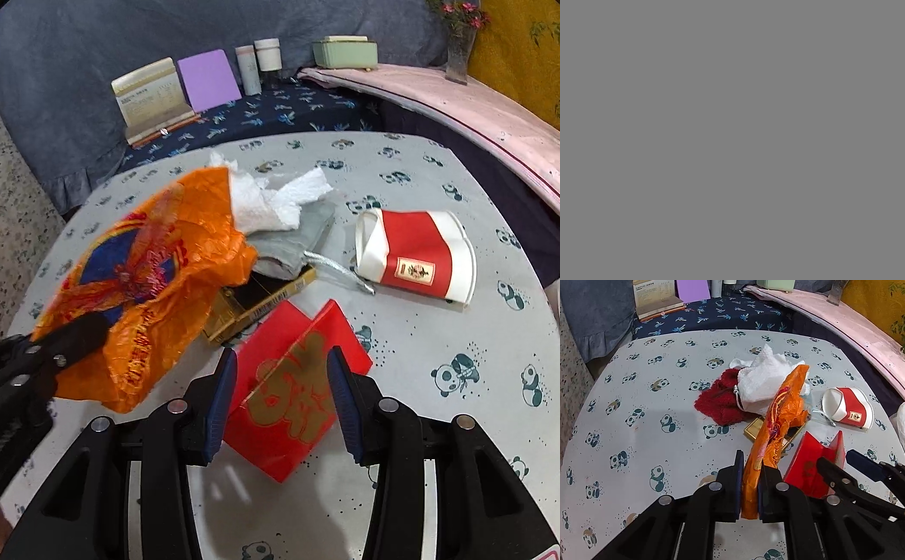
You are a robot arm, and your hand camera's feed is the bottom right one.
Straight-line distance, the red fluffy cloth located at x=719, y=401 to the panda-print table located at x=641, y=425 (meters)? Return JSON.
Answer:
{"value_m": 0.129}
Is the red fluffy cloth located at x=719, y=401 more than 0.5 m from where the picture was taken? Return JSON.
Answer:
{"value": false}
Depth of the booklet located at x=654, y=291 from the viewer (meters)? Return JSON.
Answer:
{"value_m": 0.541}
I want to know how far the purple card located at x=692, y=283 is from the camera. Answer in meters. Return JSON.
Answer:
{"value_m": 0.605}
